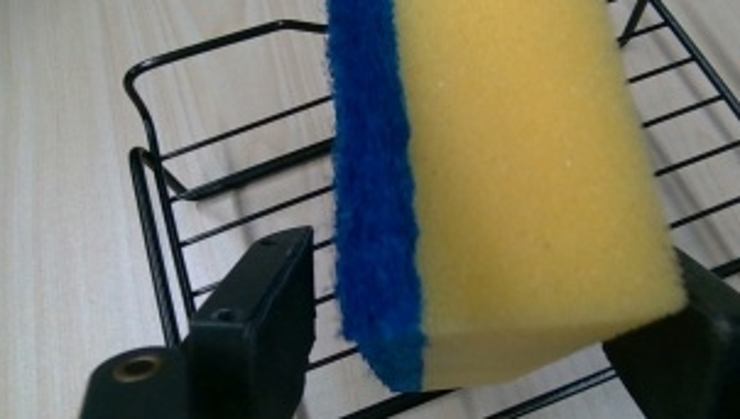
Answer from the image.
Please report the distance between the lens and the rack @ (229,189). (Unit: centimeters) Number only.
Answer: 22.4
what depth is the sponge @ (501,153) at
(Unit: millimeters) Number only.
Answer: 58
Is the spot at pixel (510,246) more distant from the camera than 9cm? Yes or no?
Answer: No
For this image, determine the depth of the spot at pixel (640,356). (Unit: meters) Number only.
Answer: 0.082
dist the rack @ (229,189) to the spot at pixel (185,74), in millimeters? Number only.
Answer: 67
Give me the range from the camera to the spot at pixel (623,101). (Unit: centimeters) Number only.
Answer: 6.1
